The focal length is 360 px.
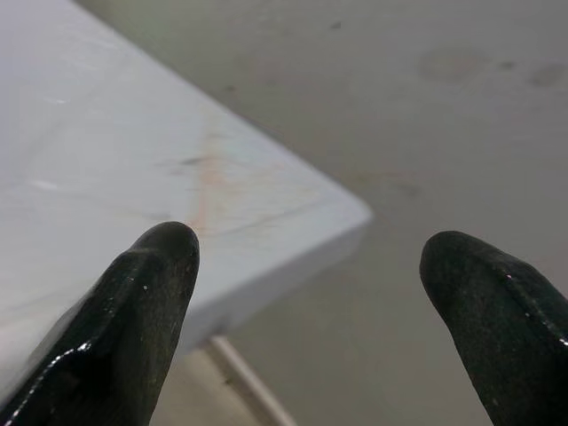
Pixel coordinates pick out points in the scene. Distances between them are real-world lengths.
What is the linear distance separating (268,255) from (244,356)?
0.723 meters

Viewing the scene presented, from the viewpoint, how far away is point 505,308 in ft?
0.226

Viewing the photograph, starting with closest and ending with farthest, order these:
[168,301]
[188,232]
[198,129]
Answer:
[168,301] → [188,232] → [198,129]

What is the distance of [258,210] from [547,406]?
0.225 metres

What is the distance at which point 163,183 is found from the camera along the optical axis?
0.269 meters

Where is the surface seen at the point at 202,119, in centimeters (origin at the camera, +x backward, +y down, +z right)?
(-38.8, -10.0, -8.7)

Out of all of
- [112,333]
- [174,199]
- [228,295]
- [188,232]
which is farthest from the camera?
[174,199]

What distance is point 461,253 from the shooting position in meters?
0.086

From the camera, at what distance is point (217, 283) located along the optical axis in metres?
0.201

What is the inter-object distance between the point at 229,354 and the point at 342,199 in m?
0.700

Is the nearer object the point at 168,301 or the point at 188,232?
the point at 168,301

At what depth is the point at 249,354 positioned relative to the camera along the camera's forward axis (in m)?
0.859

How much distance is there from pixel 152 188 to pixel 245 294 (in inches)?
4.31

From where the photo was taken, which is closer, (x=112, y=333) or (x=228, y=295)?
(x=112, y=333)

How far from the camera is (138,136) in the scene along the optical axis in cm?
32.1

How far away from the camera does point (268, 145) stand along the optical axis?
15.03 inches

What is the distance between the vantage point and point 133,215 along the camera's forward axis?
0.231 m

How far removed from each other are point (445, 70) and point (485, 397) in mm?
461

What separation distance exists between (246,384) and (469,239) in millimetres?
900

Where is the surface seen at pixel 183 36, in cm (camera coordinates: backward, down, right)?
(-82.0, -40.2, -23.0)

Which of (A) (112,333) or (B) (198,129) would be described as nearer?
(A) (112,333)

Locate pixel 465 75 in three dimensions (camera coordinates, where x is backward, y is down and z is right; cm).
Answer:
(-43.4, -16.6, 22.4)

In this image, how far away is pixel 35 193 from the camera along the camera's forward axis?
0.735 ft
